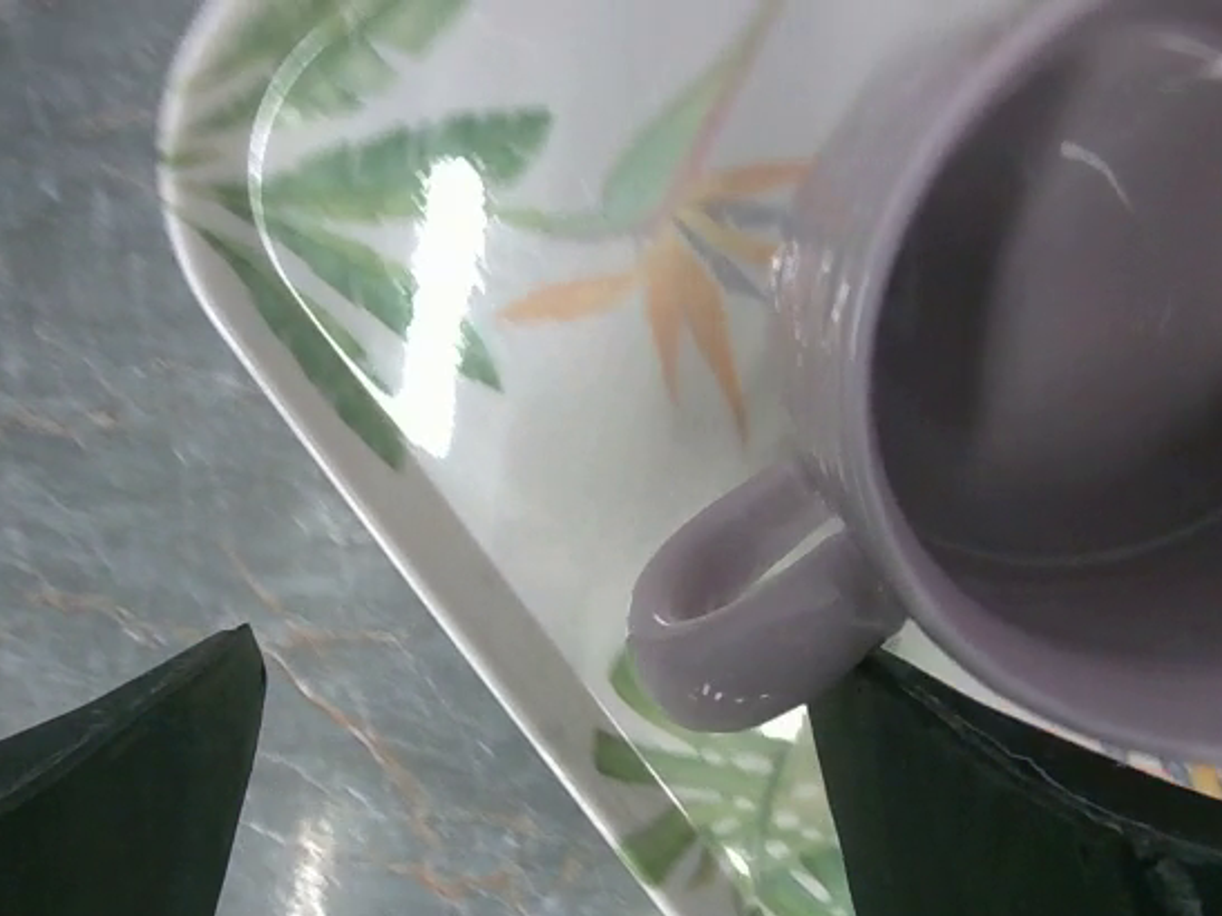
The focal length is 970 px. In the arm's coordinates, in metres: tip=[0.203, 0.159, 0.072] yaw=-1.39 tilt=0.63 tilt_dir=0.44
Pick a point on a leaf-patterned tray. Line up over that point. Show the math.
Leaf-patterned tray: at (483, 177)
Going straight down, the gripper lands at: (585, 538)
Error right in the image ≈ -0.021 m
Error up in the image ≈ 0.073 m
Image right, in the arm's axes = (cos(yaw), sin(yaw)) = (cos(-1.39), sin(-1.39)) = (0.180, -0.984)
Image up, in the arm's axes = (-sin(yaw), cos(yaw)) = (0.984, 0.180)
Move = error right · image right + error up · image up = -0.021 · (0.180, -0.984) + 0.073 · (0.984, 0.180) = (0.068, 0.034) m
New position = tip + move = (0.203, 0.159) + (0.068, 0.034) = (0.271, 0.193) m
Distance to move = √(0.068² + 0.034²) = 0.076 m
Lined up before moving (within 0.02 m)? 0.076 ≥ 0.02, so no
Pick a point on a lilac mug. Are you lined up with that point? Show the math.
Lilac mug: at (1133, 311)
Going straight down, the gripper lands at: (585, 538)
Error right in the image ≈ 0.096 m
Error up in the image ≈ 0.049 m
Image right, in the arm's axes = (cos(yaw), sin(yaw)) = (cos(-1.39), sin(-1.39)) = (0.180, -0.984)
Image up, in the arm's axes = (-sin(yaw), cos(yaw)) = (0.984, 0.180)
Move = error right · image right + error up · image up = 0.096 · (0.180, -0.984) + 0.049 · (0.984, 0.180) = (0.065, -0.086) m
New position = tip + move = (0.203, 0.159) + (0.065, -0.086) = (0.268, 0.073) m
Distance to move = √(0.065² + (-0.086)²) = 0.108 m
Lined up (within 0.02 m)? 0.108 ≥ 0.02, so no
